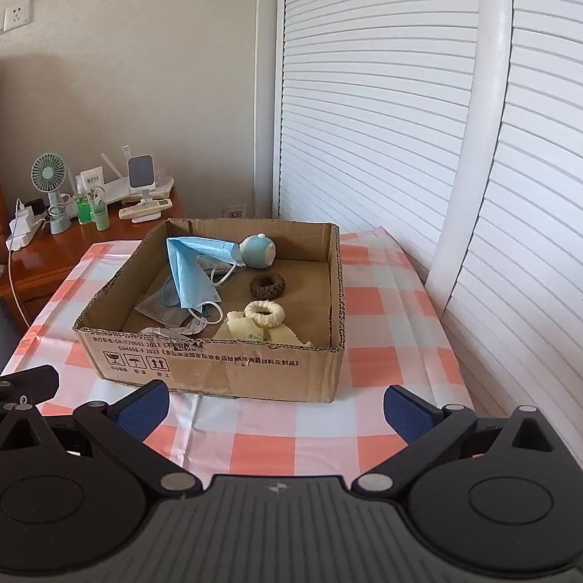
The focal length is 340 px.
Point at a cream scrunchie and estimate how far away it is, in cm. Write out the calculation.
Location: (275, 318)
Edge pixels: (244, 314), (284, 314)
Size in pixels = 284 − 244 = 40 px
Physical size ≈ 4.2 cm
Depth = focal length × physical size / size in pixels = 340 × 4.2 / 40 = 35.7 cm
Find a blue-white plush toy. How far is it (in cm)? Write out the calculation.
Location: (257, 250)
Edge pixels: (254, 235), (262, 268)
Size in pixels = √((262 − 254)² + (268 − 235)²) = 34 px
Physical size ≈ 4.6 cm
Depth = focal length × physical size / size in pixels = 340 × 4.6 / 34 = 46.0 cm
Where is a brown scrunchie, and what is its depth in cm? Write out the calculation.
Location: (267, 286)
Edge pixels: (250, 290), (285, 282)
Size in pixels = √((285 − 250)² + (290 − 282)²) = 36 px
Physical size ≈ 4.5 cm
Depth = focal length × physical size / size in pixels = 340 × 4.5 / 36 = 42.5 cm
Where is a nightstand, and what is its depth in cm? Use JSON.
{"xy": [43, 264], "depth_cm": 61.3}
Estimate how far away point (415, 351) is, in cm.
35.6
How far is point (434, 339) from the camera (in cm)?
37.1
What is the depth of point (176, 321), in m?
0.361
